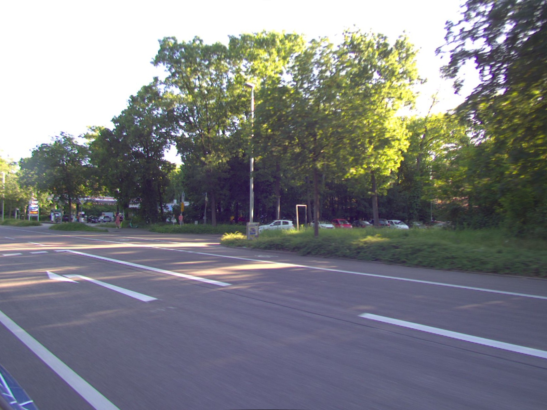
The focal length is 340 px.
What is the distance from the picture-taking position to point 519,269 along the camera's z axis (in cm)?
947

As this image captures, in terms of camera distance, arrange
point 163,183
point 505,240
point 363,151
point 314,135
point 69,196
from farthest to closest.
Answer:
1. point 163,183
2. point 69,196
3. point 505,240
4. point 314,135
5. point 363,151

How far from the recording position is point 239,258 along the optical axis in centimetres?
1275

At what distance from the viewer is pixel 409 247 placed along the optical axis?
11612 mm

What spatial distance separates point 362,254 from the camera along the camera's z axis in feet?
41.0

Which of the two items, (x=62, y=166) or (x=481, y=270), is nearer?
(x=481, y=270)

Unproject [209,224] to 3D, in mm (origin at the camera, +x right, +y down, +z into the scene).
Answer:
(-7847, 2378, 41668)

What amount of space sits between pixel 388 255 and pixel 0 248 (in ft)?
54.9

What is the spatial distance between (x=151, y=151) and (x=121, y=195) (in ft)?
20.8

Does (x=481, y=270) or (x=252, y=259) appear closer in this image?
(x=481, y=270)

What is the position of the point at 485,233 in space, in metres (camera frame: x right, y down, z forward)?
(10.81, 1.40, 17.51)

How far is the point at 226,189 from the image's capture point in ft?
136

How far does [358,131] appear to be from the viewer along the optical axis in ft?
41.7

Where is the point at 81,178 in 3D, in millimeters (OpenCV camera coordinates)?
(-19332, -2553, 34147)

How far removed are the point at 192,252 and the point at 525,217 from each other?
54.0ft

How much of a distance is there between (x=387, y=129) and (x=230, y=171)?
31330 mm

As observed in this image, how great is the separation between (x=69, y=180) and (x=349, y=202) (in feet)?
112

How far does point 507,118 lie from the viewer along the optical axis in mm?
9909

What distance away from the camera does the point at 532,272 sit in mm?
9301

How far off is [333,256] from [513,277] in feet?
18.7

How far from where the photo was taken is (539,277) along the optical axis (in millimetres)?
9045

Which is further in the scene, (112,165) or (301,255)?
(112,165)

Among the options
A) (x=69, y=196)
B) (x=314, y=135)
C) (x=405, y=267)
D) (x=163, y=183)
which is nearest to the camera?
(x=405, y=267)
